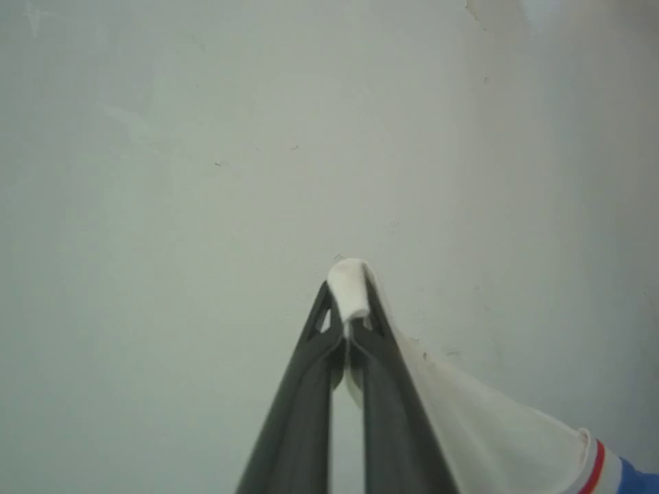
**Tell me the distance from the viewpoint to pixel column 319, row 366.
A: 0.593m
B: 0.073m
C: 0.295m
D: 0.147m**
B

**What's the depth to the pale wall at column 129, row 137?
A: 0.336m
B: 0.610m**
A

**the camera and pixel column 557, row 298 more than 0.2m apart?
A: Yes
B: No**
A

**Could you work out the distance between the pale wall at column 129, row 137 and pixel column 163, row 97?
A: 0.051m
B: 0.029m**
A

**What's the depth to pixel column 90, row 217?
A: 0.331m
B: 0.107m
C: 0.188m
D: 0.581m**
A

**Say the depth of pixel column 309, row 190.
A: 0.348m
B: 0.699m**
A

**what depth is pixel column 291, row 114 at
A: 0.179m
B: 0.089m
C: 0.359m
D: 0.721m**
C

